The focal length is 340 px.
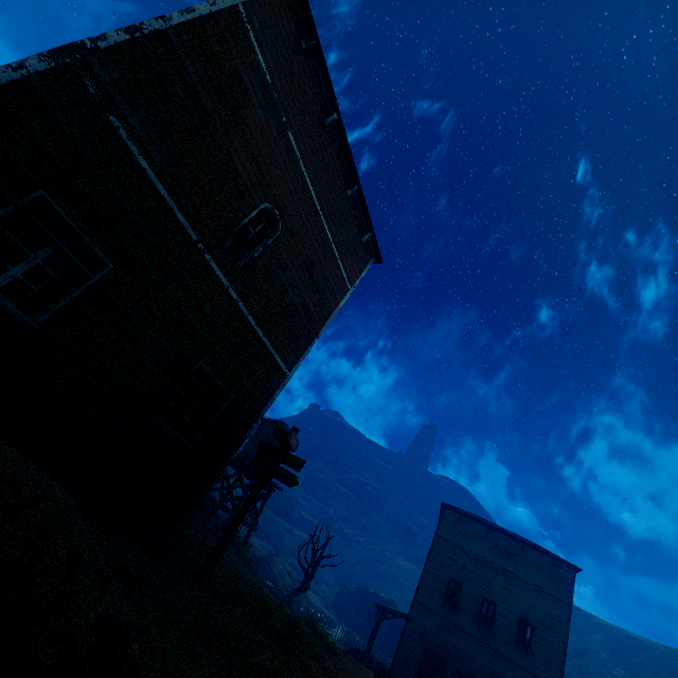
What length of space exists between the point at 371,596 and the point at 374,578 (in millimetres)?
31212

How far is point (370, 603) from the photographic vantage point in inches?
1786

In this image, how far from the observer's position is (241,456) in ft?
63.5

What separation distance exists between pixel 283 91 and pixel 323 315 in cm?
612

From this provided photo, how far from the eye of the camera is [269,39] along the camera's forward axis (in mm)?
7918

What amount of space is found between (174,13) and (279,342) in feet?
23.3

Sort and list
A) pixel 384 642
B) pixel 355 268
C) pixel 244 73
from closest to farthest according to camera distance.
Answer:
1. pixel 244 73
2. pixel 355 268
3. pixel 384 642

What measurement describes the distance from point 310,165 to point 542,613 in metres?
26.4

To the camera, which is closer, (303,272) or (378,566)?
(303,272)

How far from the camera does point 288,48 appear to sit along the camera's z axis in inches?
330

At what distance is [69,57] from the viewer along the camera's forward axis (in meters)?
5.08

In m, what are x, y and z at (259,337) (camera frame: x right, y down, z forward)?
(-2.13, -0.04, 9.05)

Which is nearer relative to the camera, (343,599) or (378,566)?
(343,599)

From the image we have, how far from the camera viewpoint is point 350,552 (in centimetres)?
7662

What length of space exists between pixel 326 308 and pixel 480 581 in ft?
68.8

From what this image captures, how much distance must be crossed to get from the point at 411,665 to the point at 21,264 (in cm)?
2580

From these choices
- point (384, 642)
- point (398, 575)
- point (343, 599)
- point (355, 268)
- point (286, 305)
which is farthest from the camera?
point (398, 575)

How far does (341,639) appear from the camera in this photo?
92.9 feet

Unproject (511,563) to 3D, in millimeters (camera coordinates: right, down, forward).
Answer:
(10878, 14159, 21422)

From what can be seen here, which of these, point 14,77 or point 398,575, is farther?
point 398,575

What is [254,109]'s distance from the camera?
788 cm

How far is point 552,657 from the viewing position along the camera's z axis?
18484mm

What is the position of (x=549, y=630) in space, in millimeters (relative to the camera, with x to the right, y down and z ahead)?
(11893, 16506, 19172)
